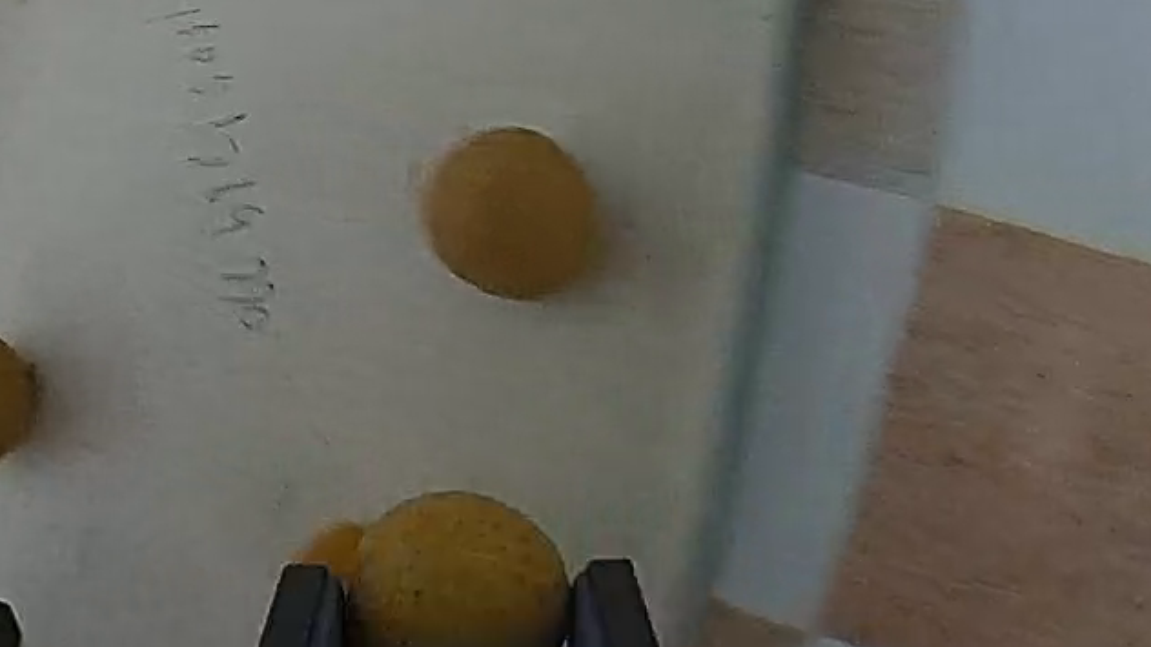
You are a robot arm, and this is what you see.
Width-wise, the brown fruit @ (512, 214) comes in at 2.5 cm.
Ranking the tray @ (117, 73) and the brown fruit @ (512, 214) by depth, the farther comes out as the tray.
